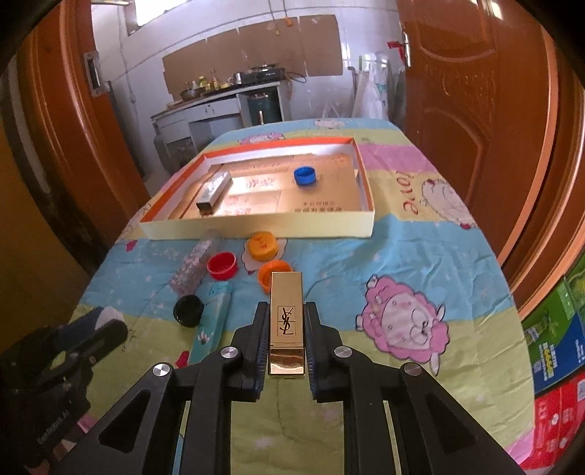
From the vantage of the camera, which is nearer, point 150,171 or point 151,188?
point 151,188

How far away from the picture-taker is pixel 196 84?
65.97 inches

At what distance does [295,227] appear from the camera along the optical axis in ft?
0.748

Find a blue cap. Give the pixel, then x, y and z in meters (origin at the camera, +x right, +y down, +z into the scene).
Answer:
(304, 176), at (0.021, -0.099, 0.291)

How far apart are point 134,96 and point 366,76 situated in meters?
2.524

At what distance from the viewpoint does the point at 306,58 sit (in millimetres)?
1476

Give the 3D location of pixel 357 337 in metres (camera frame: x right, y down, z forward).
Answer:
(0.051, 0.065, 0.153)

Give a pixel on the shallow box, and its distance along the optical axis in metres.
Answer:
[255,225], 0.233 metres

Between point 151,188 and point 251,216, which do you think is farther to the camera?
point 151,188

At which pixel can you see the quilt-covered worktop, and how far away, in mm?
(402, 263), 192 mm

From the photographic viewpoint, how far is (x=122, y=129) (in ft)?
6.230

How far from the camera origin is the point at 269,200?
29.3cm

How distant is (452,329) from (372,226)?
134mm

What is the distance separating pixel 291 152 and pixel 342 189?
0.159 m

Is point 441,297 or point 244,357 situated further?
point 441,297

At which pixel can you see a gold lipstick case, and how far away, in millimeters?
[286,322], 111 millimeters

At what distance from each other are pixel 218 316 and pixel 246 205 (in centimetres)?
16.6

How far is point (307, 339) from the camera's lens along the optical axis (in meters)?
0.093

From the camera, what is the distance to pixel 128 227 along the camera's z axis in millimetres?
315

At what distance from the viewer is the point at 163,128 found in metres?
1.613

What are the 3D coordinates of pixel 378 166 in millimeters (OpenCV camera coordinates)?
(148, -138, 334)
